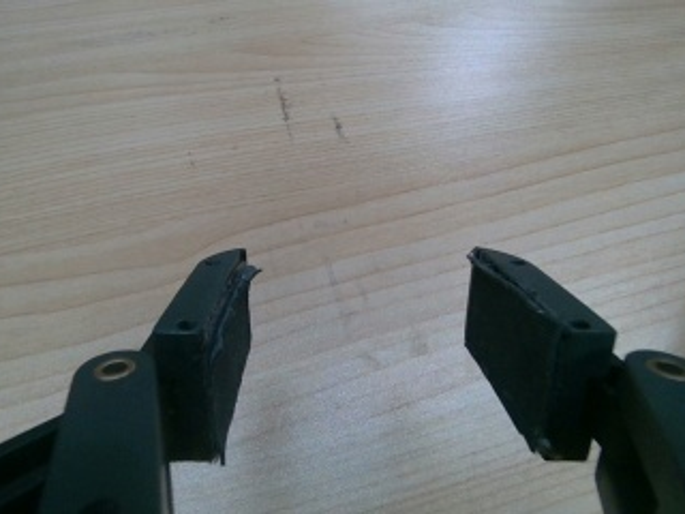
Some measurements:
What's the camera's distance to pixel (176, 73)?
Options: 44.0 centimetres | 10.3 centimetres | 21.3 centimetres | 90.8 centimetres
21.3 centimetres
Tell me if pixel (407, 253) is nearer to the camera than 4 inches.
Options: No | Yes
No
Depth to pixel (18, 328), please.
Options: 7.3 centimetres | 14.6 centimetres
14.6 centimetres
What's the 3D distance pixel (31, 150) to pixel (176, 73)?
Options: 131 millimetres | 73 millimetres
73 millimetres
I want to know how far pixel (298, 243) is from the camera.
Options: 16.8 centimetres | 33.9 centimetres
16.8 centimetres
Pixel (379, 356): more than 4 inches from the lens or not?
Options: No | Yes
Yes
